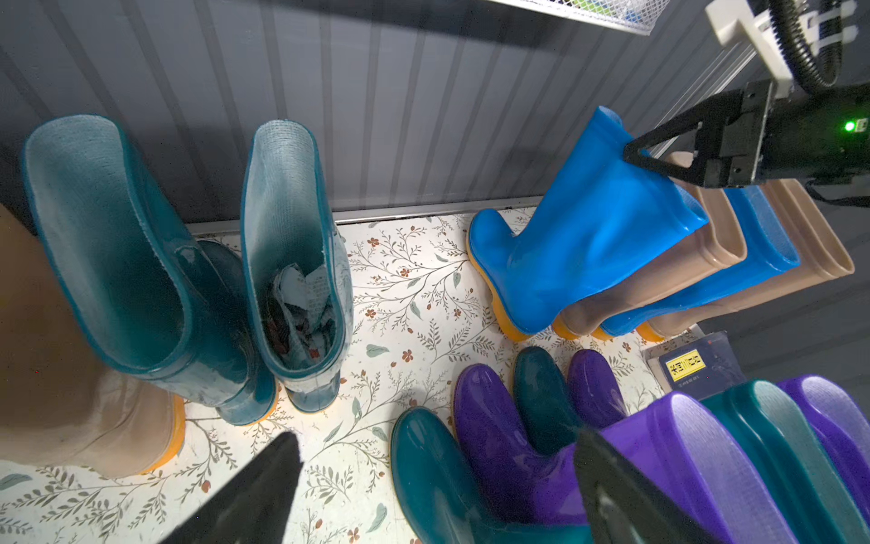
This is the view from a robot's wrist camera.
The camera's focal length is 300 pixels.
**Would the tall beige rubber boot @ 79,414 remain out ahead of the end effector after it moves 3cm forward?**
Yep.

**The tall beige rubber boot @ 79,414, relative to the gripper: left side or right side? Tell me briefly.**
Left, judging by the image.

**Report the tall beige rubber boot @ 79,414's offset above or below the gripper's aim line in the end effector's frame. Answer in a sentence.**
Go 7.3cm down.

